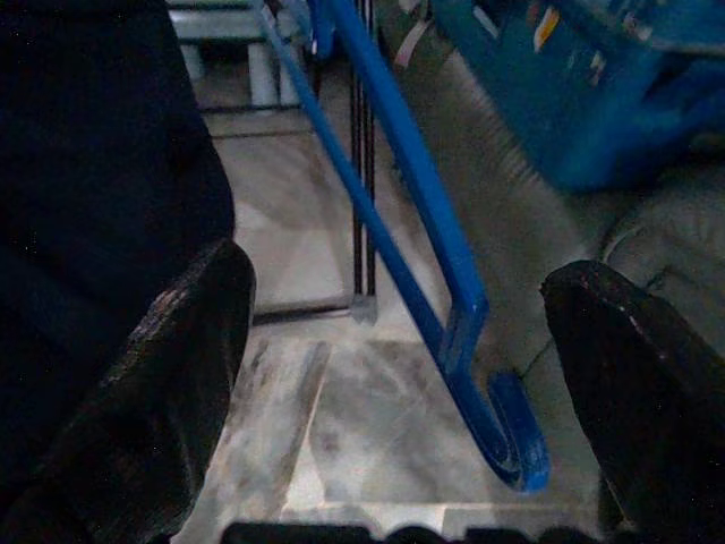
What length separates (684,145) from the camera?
519 mm

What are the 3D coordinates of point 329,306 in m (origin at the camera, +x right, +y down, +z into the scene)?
(-0.063, 0.081, 0.937)

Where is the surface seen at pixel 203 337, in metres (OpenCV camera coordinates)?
(-0.026, 0.011, 0.075)

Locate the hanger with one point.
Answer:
(423, 215)

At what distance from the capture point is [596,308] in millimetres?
80

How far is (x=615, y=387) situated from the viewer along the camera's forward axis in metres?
0.08

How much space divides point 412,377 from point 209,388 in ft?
2.73

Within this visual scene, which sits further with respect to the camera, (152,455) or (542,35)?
(542,35)

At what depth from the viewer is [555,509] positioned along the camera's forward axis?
744 mm

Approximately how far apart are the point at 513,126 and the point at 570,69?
0.15 meters

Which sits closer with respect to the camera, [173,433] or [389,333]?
[173,433]

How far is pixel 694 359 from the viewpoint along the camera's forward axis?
0.209ft

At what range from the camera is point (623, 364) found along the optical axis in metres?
0.07

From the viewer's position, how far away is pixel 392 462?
0.77 m

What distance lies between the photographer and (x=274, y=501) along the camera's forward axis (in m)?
0.72

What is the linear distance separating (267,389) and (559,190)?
1.945 feet

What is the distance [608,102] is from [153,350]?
559mm

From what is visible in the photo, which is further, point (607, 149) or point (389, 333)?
point (389, 333)
